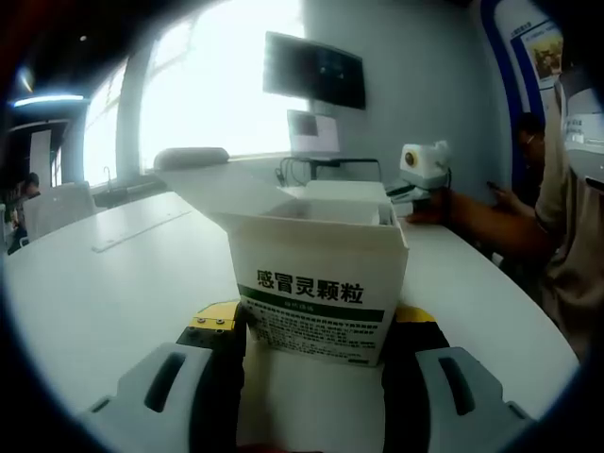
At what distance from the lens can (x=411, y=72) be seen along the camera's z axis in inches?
37.16

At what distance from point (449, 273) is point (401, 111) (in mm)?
1263

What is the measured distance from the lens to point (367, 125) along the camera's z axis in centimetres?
111.7

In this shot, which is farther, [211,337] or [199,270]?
[199,270]

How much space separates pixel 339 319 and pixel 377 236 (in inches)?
1.69

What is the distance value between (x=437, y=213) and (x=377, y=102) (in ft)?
3.631

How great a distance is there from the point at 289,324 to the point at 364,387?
5.5cm

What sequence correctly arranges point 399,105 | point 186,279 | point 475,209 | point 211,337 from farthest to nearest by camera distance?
1. point 399,105
2. point 475,209
3. point 186,279
4. point 211,337

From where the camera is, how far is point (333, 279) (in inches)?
2.98

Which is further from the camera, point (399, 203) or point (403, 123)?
point (403, 123)

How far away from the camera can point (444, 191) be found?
0.270m

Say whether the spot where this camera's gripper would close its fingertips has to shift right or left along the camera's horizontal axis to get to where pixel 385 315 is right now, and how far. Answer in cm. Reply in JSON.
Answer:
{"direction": "right", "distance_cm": 3.6}

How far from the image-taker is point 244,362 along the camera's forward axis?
9.2cm

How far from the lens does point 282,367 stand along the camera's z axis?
0.092m

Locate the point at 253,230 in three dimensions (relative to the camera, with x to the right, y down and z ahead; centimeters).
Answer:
(-2.2, 0.3, 7.9)

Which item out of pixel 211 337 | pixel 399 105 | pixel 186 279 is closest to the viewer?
pixel 211 337

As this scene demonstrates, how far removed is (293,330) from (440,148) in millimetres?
297

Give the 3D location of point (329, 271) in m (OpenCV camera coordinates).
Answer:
(0.008, 0.019, 0.075)

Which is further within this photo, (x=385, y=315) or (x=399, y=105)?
(x=399, y=105)

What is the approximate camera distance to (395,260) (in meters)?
0.066

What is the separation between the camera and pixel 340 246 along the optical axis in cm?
7.0

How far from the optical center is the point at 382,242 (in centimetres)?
6.5

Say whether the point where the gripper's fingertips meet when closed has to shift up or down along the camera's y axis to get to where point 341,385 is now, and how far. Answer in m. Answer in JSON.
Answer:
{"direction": "down", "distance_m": 0.035}

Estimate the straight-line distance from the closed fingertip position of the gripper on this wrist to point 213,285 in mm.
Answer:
90

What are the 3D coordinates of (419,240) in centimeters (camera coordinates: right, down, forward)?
(16.9, 2.7, 27.0)

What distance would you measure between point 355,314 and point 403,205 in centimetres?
23.3

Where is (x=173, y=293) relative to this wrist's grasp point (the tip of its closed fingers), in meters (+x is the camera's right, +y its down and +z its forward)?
(-0.118, 0.013, 0.016)
